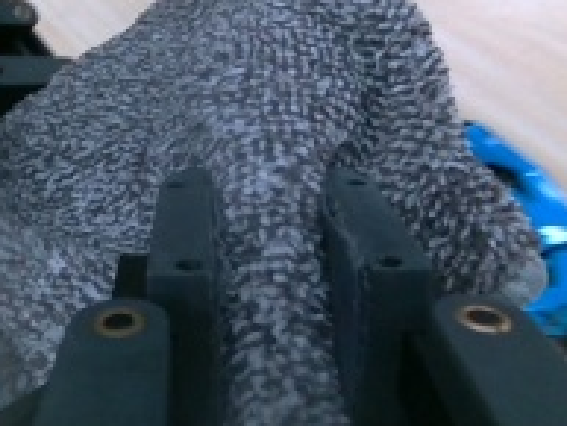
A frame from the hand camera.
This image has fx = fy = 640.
### Seen from the camera, which is farther off, point column 415, row 386 or point column 312, row 89?
Point column 312, row 89, it's more distant.

### point column 13, row 151 further from lens than point column 230, row 398
Yes.

### Give me the depth of point column 242, row 398. [centimeters]
I'd say 8.3 cm.

### How far away does point column 301, row 4 sit from the point where this was shot in centimeters?
The depth is 14.4 cm.

### Depth of point column 500, row 95 from the viewer in centimeters?
Around 22.5 cm.

### Between point column 13, row 151 and point column 500, row 95, how far is it in centimeters?
Roughly 16.2 cm in a straight line.

### Measure point column 230, row 398 to point column 415, row 386, straight line. [centimeters]
Looks like 2.3 cm.

